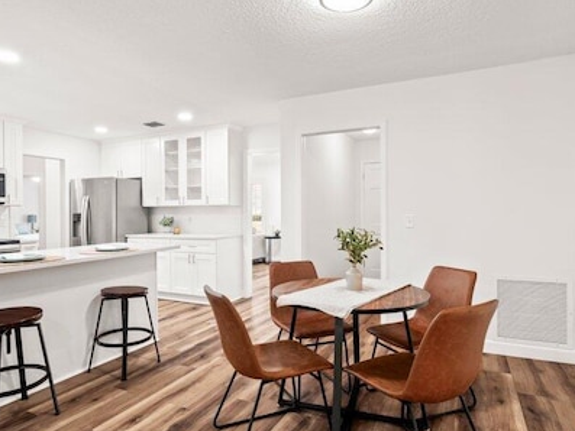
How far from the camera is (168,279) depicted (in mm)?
5664

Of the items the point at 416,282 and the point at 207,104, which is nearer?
the point at 416,282

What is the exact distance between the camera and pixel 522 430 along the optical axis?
7.56 feet

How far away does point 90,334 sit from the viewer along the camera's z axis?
3168 millimetres

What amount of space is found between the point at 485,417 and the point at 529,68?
279cm

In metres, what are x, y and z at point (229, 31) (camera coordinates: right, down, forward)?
(-0.41, -1.29, 2.77)

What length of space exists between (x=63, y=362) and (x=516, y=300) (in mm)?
3706

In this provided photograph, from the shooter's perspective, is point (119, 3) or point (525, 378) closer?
point (119, 3)

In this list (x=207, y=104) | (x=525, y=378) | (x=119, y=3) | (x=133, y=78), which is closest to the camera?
(x=119, y=3)

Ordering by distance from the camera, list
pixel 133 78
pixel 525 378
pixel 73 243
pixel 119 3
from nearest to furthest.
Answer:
1. pixel 119 3
2. pixel 525 378
3. pixel 133 78
4. pixel 73 243

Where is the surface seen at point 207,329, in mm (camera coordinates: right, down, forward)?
(-854, 1210, 4249)

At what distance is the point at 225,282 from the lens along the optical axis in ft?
18.1

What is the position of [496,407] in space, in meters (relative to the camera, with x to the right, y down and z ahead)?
(1.32, 1.22, 2.58)

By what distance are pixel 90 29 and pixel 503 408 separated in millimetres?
3683

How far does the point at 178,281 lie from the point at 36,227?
13.3 feet

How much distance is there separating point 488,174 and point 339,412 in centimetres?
259

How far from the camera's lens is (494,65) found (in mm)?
3523

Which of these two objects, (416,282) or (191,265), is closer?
(416,282)

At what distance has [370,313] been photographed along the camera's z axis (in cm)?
208

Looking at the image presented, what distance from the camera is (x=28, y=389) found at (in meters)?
2.53

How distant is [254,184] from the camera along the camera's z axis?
10414 millimetres

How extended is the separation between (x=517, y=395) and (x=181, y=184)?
487 centimetres

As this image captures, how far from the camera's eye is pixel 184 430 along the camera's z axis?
230 centimetres
